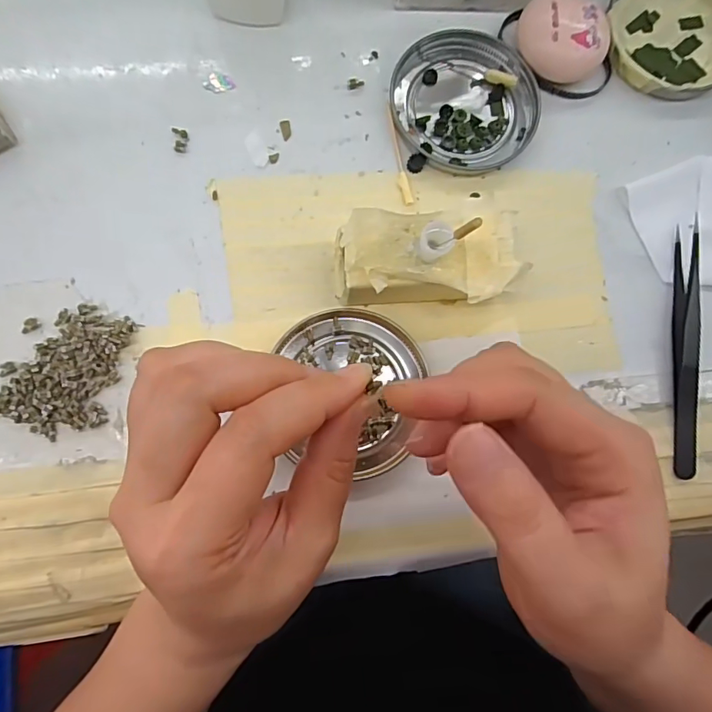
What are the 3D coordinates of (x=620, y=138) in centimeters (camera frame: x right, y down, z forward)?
(14.8, -12.2, 27.9)

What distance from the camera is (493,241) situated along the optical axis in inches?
8.91

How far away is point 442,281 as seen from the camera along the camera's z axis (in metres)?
0.224

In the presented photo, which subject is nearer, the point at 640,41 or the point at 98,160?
the point at 98,160

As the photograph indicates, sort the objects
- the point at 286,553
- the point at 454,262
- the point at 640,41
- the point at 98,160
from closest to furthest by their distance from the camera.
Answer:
the point at 286,553
the point at 454,262
the point at 98,160
the point at 640,41

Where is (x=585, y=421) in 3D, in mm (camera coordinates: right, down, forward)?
(71, 20, 154)

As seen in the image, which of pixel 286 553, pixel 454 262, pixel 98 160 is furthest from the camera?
pixel 98 160

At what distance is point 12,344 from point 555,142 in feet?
0.974

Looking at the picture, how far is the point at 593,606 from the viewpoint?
0.139 metres

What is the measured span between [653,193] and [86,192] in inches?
11.81

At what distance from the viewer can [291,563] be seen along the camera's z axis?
16.5 centimetres

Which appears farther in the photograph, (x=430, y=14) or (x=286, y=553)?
(x=430, y=14)

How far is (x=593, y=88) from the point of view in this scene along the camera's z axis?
11.01 inches

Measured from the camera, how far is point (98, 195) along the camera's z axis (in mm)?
253

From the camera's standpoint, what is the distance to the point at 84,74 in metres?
0.260

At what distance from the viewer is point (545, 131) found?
0.274 m

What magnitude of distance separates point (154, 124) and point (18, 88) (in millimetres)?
70

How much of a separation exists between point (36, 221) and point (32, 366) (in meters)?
0.074

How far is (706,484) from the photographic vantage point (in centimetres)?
25.1

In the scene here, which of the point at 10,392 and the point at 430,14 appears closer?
the point at 10,392

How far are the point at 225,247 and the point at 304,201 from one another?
1.86 inches

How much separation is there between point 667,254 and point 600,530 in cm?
18.4

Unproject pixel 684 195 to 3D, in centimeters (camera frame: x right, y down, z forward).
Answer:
(17.9, -8.8, 27.2)
